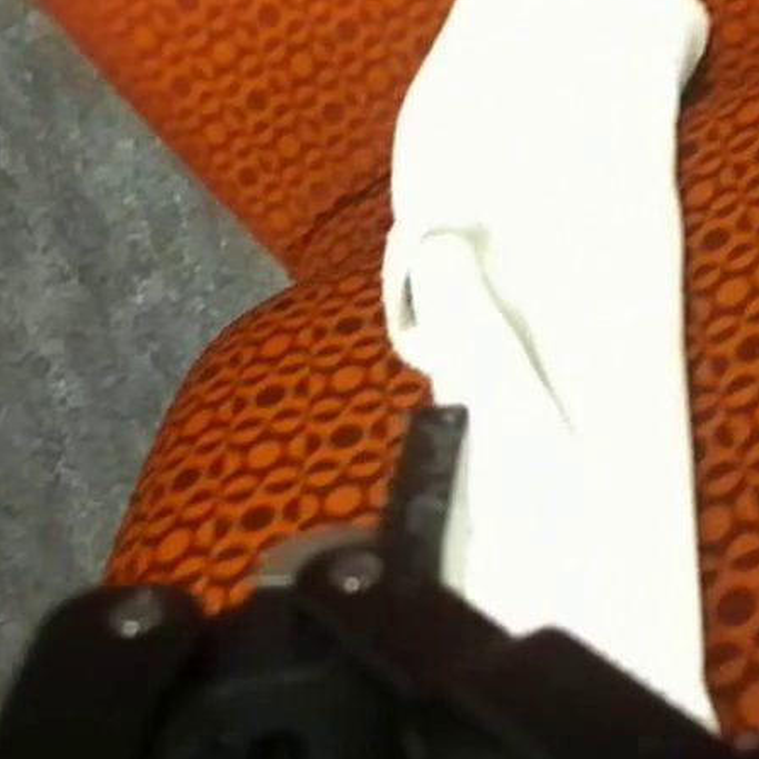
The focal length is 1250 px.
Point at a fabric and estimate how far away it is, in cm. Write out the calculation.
Location: (557, 169)
Endpoints: (394, 347), (683, 343)
Size in pixels = sqrt((683 - 394)^2 + (347 - 343)^2) = 289 px
True size: about 10.3 cm
Distance = focal length * true size / size in pixels = 1250 * 10.3 / 289 = 44.6 cm
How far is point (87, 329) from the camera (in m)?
1.37
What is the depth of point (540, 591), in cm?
34.4
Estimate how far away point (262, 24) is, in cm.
65.5
